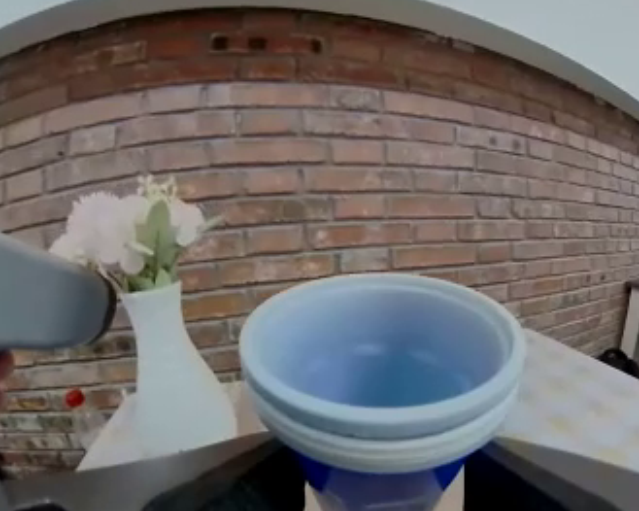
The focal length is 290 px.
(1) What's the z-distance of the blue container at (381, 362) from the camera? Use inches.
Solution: Looks like 3.8 in.
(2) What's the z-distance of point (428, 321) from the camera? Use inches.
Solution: Looks like 3.5 in.
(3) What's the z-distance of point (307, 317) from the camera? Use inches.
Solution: Looks like 3.9 in.
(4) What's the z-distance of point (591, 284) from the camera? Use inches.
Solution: Looks like 30.5 in.
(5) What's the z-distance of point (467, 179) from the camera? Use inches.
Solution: Looks like 25.9 in.
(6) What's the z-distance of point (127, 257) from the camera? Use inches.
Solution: Looks like 9.1 in.
